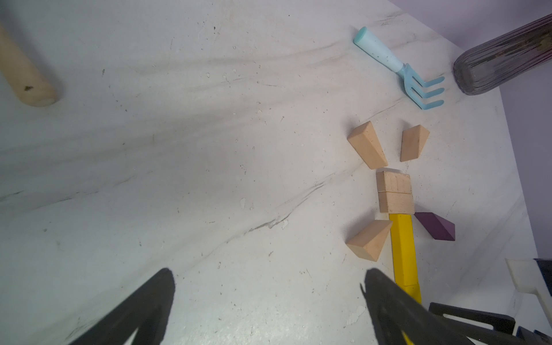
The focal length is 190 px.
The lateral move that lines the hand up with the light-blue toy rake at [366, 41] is 6.4 in right.
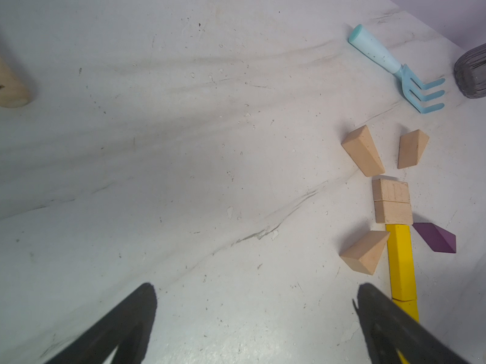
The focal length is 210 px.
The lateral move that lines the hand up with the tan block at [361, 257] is 4.7 in right.
